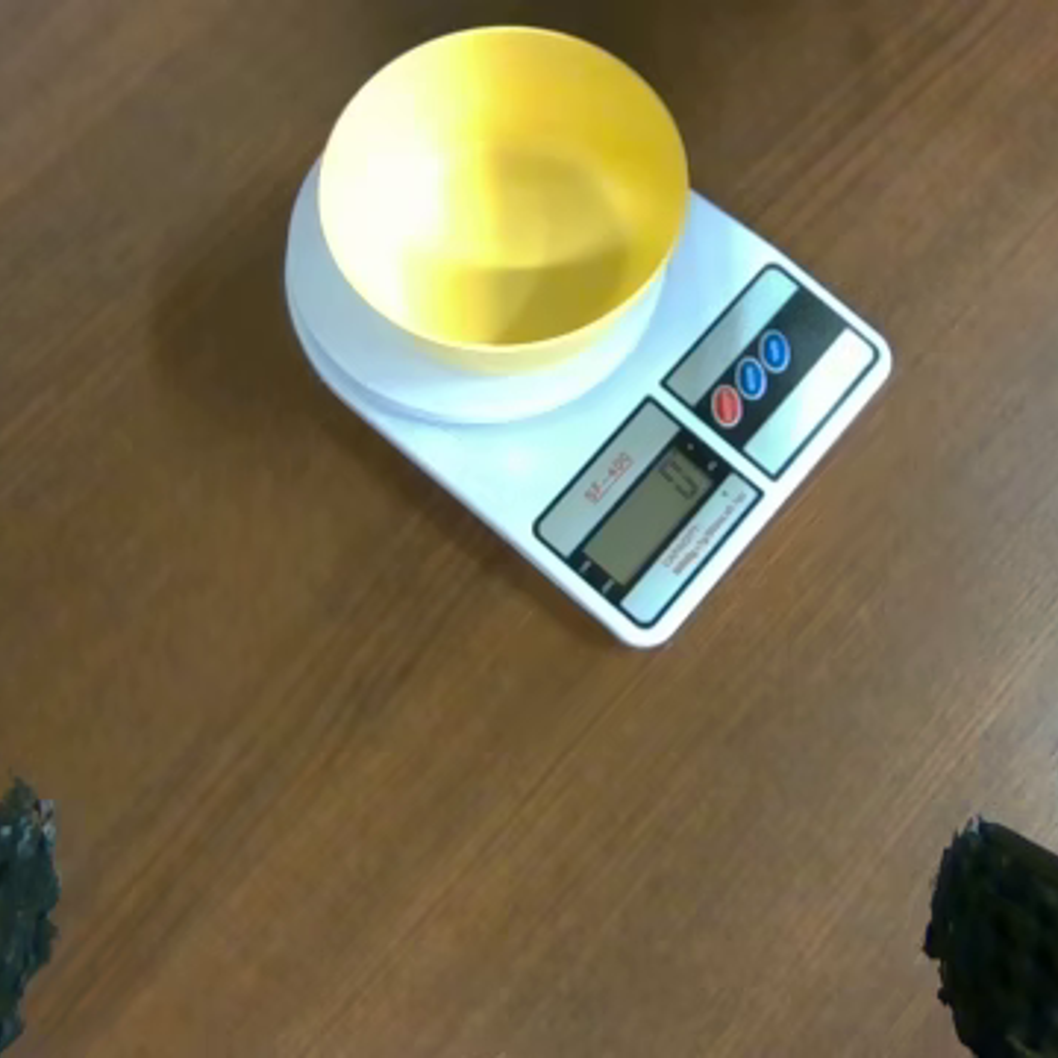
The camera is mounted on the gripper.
Quick check: the pale yellow bowl near (504,180) wider than 2.2 in? Yes or no? Yes
How much distance lies between the white scale near (630,456) and the pale yellow bowl near (504,180), point to point (inches)? Tell me briefly. Best guess: 4.5 in.
